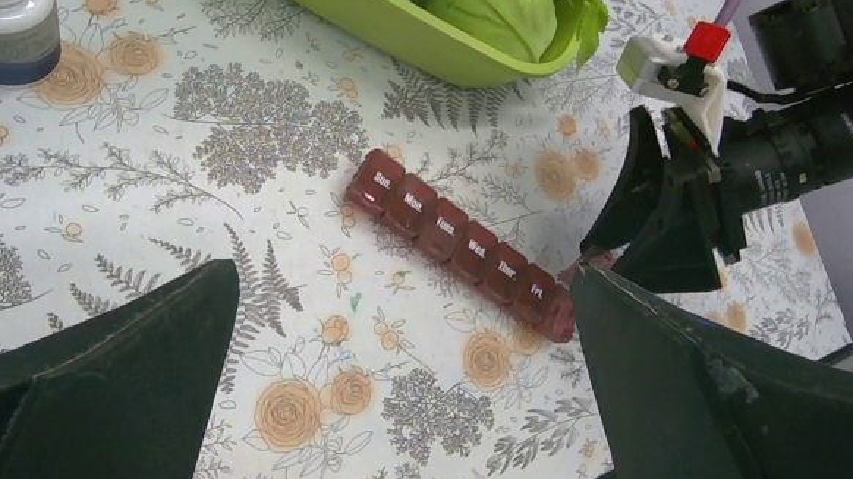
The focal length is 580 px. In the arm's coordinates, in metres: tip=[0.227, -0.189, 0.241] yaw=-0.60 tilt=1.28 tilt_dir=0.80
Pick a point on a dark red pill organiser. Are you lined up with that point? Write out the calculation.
Dark red pill organiser: at (400, 201)
Going straight down, the gripper lands at: (220, 355)
Gap right in the picture: about 0.101 m
Gap up in the picture: about 0.104 m
Picture right, in the arm's axes = (cos(yaw), sin(yaw)) = (cos(-0.60), sin(-0.60)) = (0.825, -0.565)
Picture up, in the arm's axes = (-sin(yaw), cos(yaw)) = (0.565, 0.825)
Move = gap right * picture right + gap up * picture up = 0.101 * (0.825, -0.565) + 0.104 * (0.565, 0.825) = (0.142, 0.029) m
Goal = tip + move = (0.227, -0.189) + (0.142, 0.029) = (0.369, -0.160) m
Distance to move = sqrt(0.142^2 + 0.029^2) = 0.145 m
Lined up (within 0.02 m)? 0.145 >= 0.02, so no
